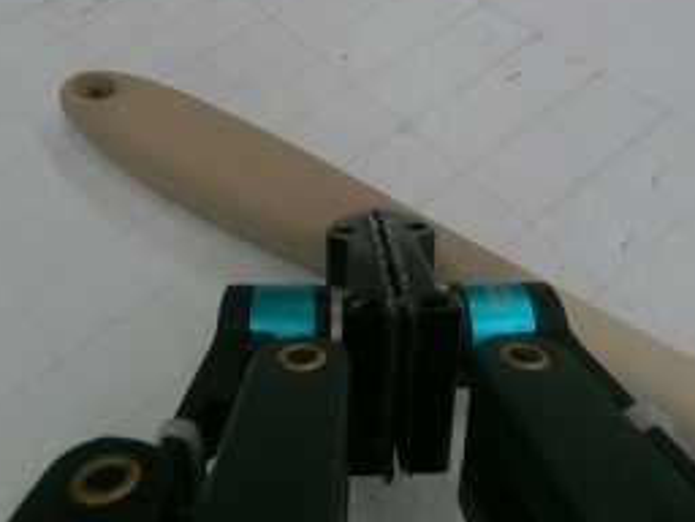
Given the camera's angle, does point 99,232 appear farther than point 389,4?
No

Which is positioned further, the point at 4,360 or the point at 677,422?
the point at 4,360

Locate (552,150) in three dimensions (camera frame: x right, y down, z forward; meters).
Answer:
(0.047, -0.026, 0.139)

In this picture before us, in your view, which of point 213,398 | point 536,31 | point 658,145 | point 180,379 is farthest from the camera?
point 536,31

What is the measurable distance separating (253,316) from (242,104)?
8.9 centimetres

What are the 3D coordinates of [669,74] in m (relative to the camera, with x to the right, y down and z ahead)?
(0.080, -0.046, 0.149)

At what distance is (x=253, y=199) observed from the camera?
0.375 feet

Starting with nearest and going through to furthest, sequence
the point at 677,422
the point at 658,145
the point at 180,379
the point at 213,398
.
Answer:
the point at 213,398
the point at 677,422
the point at 180,379
the point at 658,145

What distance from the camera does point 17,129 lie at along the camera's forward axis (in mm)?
153

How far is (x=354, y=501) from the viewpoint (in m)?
0.103

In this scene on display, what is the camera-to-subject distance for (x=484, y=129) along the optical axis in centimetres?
14.3

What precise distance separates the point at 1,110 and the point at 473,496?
0.512 feet

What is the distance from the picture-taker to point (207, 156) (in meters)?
0.125

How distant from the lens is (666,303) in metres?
0.119

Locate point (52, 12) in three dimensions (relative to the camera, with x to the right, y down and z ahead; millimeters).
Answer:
(-93, -78, 178)

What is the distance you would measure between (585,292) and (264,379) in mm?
80

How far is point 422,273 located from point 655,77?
0.106 metres

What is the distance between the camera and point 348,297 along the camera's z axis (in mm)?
77

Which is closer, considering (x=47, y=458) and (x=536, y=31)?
(x=47, y=458)

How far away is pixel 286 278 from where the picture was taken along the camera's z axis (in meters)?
0.113

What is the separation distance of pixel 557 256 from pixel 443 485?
0.053 meters

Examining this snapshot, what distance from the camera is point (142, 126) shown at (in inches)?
5.23
